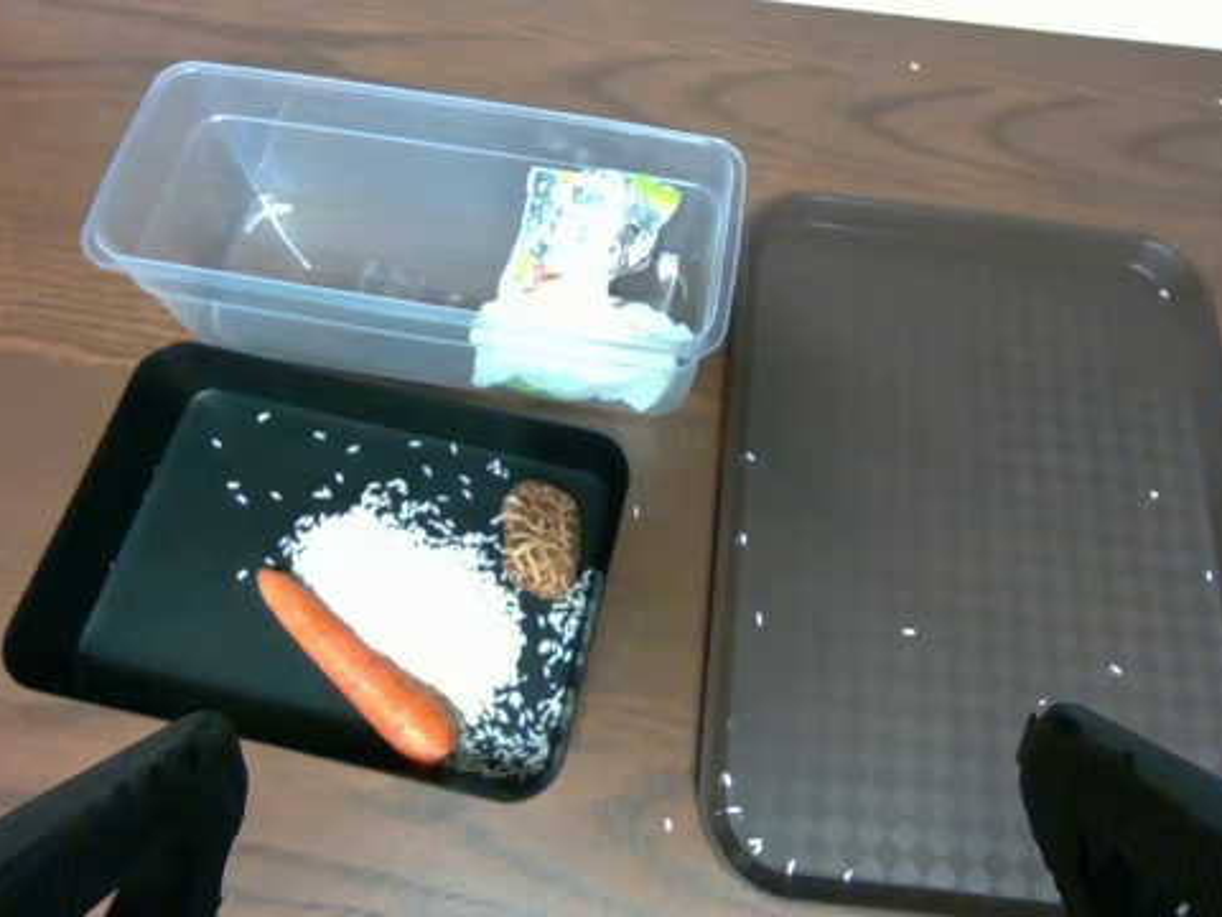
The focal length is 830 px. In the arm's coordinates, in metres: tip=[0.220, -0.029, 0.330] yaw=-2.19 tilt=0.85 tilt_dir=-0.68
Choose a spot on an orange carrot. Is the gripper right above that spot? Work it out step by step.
Orange carrot: pixel (400, 704)
Where the gripper would land: (584, 787)
Gap right in the picture ≈ -0.088 m
Gap up in the picture ≈ 0.036 m
Picture right, in the arm's axes = (cos(yaw), sin(yaw)) = (cos(-2.19), sin(-2.19)) = (-0.580, -0.814)
Picture up, in the arm's axes = (-sin(yaw), cos(yaw)) = (0.814, -0.580)
Move = gap right * picture right + gap up * picture up = -0.088 * (-0.580, -0.814) + 0.036 * (0.814, -0.580) = (0.080, 0.051) m
Goal = tip + move = (0.220, -0.029) + (0.080, 0.051) = (0.300, 0.022) m
Distance to move = sqrt(0.080^2 + 0.051^2) = 0.095 m
Lined up (within 0.02 m)? 0.095 >= 0.02, so no
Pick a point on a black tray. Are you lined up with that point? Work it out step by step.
Black tray: pixel (146, 635)
Where the gripper would land: (584, 787)
Gap right in the picture ≈ -0.226 m
Gap up in the picture ≈ 0.070 m
Picture right, in the arm's axes = (cos(yaw), sin(yaw)) = (cos(-2.19), sin(-2.19)) = (-0.580, -0.814)
Picture up, in the arm's axes = (-sin(yaw), cos(yaw)) = (0.814, -0.580)
Move = gap right * picture right + gap up * picture up = -0.226 * (-0.580, -0.814) + 0.070 * (0.814, -0.580) = (0.188, 0.143) m
Goal = tip + move = (0.220, -0.029) + (0.188, 0.143) = (0.408, 0.114) m
Distance to move = sqrt(0.188^2 + 0.143^2) = 0.236 m
Lined up (within 0.02 m)? 0.236 >= 0.02, so no
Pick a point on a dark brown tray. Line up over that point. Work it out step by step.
Dark brown tray: pixel (981, 559)
Where the gripper would land: (584, 787)
Gap right in the picture ≈ 0.217 m
Gap up in the picture ≈ 0.120 m
Picture right, in the arm's axes = (cos(yaw), sin(yaw)) = (cos(-2.19), sin(-2.19)) = (-0.580, -0.814)
Picture up, in the arm's axes = (-sin(yaw), cos(yaw)) = (0.814, -0.580)
Move = gap right * picture right + gap up * picture up = 0.217 * (-0.580, -0.814) + 0.120 * (0.814, -0.580) = (-0.028, -0.246) m
Goal = tip + move = (0.220, -0.029) + (-0.028, -0.246) = (0.192, -0.275) m
Distance to move = sqrt((-0.028)^2 + (-0.246)^2) = 0.248 m
Lined up before moving (within 0.02 m)? 0.248 >= 0.02, so no
